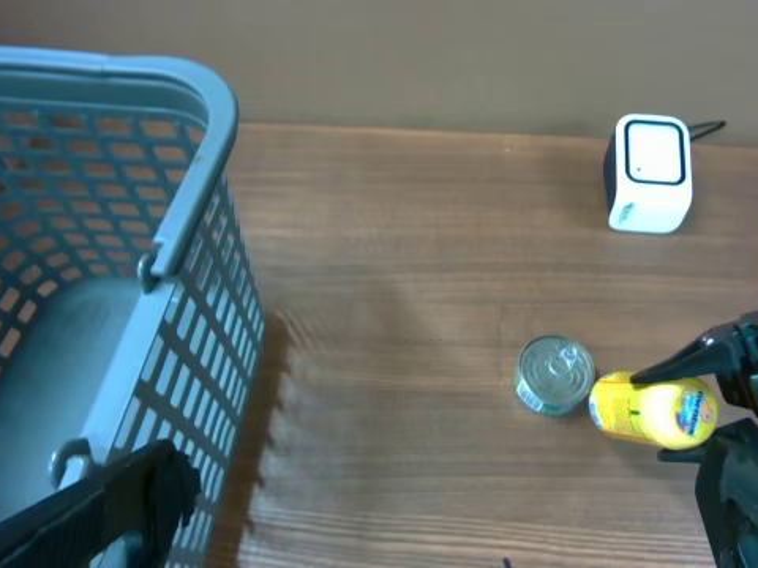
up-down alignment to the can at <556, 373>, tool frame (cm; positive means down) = +22.5
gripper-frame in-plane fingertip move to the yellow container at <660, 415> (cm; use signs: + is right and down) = +15.9, +17.6
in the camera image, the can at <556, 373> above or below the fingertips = above
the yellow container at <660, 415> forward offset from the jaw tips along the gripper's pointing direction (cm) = 22.1
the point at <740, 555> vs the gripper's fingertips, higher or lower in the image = lower
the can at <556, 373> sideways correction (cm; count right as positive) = +11.1
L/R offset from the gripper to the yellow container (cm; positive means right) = +15.9
